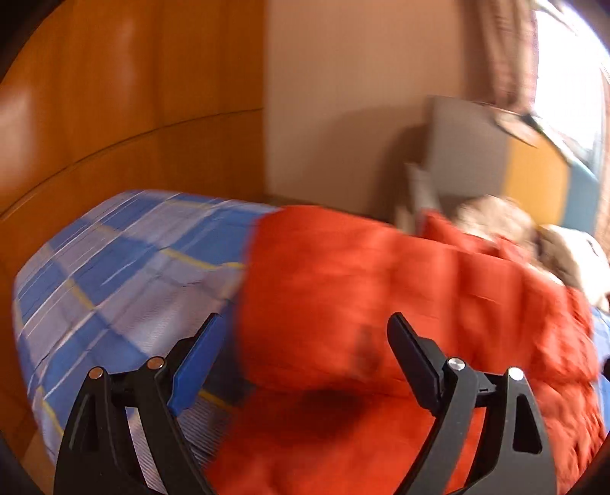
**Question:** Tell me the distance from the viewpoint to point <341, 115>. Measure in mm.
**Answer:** It's about 1128 millimeters away.

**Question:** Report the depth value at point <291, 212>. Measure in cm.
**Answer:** I'd say 21.4 centimeters.

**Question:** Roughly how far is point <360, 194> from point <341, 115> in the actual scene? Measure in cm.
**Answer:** Roughly 48.5 centimeters.

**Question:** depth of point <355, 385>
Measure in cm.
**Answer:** That's 12.7 centimeters.

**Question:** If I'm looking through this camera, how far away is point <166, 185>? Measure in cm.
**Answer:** It's about 82.7 centimeters away.

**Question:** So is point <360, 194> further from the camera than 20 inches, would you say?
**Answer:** yes

